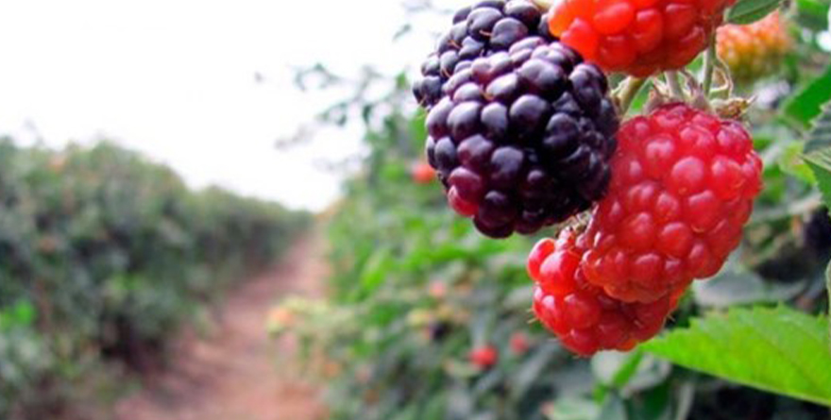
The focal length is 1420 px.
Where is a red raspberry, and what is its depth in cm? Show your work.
Position in the image: (671, 204)
Opposite edges: (613, 296), (722, 121)
Size in pixels = √((722 - 613)² + (296 - 121)²) = 206 px
Actual size ≈ 2.4 cm
Depth = focal length · actual size / size in pixels = 1420 · 2.4 / 206 = 16.5 cm
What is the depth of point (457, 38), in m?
0.178
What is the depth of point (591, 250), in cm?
16.8
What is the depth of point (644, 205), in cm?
16.4
